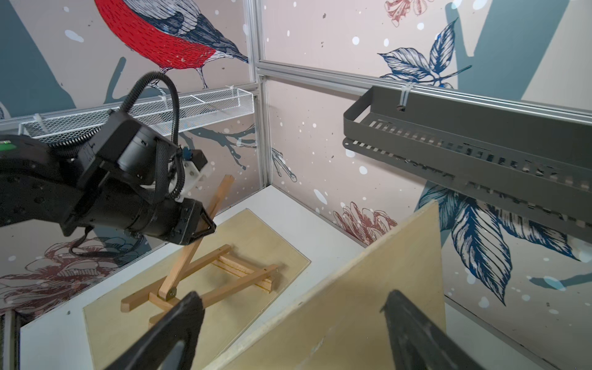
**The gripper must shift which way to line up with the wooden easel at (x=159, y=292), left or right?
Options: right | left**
left

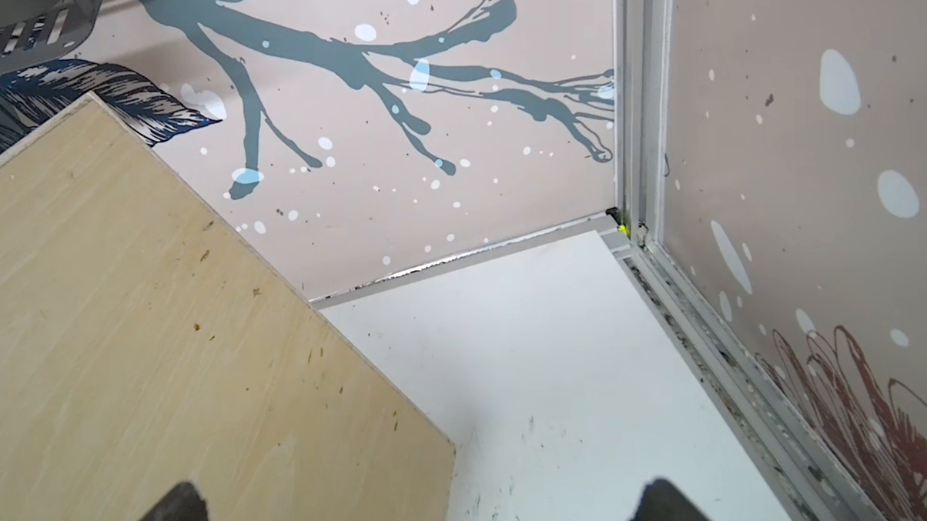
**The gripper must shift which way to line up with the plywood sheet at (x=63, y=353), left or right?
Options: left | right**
left

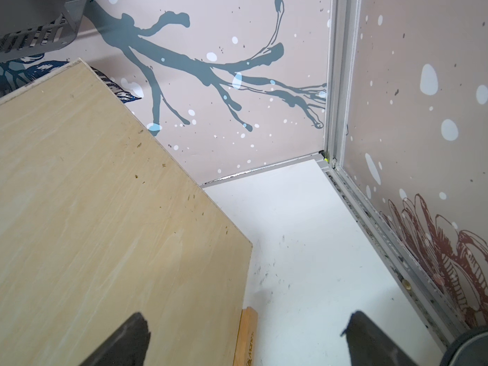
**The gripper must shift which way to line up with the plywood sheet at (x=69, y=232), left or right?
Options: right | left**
left

